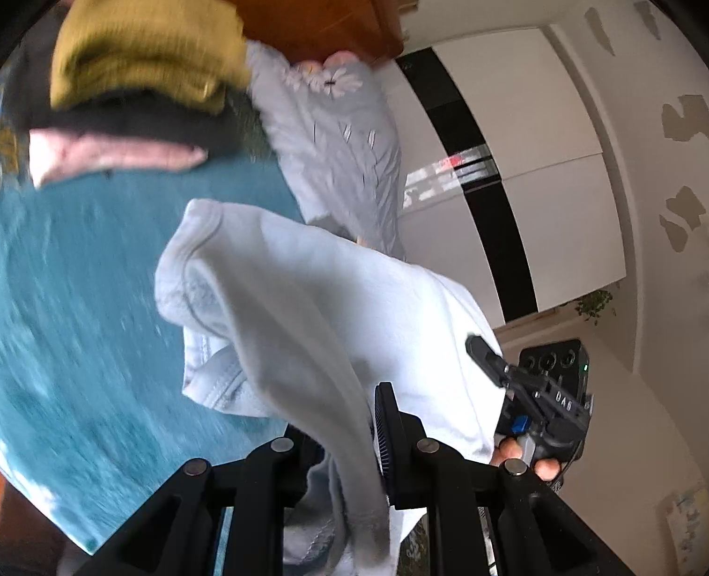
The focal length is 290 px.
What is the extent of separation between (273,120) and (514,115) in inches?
66.95

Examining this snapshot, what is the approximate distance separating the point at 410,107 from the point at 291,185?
143.4 centimetres

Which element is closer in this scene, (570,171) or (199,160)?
(199,160)

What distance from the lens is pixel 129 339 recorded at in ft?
0.727

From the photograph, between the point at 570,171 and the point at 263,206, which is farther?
the point at 570,171

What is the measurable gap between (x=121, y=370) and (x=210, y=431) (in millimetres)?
123

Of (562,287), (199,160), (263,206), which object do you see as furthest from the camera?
(562,287)

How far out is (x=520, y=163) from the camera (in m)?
1.593

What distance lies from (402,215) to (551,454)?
183.7cm

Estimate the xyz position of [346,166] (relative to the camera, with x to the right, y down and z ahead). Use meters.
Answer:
(-0.028, -0.423, 0.936)

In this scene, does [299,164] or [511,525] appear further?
[299,164]

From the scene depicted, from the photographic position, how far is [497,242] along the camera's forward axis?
1.828 m

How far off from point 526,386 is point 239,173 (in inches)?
23.06

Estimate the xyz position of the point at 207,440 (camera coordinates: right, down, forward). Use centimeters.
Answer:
(-16.4, 16.5, 25.5)

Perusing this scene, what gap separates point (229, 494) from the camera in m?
0.057

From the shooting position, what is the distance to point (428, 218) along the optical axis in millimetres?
1862

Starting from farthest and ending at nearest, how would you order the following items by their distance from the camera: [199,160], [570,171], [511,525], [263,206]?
[570,171], [263,206], [199,160], [511,525]

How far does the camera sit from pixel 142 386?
0.704ft

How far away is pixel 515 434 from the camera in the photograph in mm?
196

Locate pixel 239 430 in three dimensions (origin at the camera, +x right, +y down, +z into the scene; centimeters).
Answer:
(-14.2, 17.2, 30.2)

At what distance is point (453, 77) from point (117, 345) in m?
2.179

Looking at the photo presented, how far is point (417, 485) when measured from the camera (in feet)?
0.203

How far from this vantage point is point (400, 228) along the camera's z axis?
1912 mm
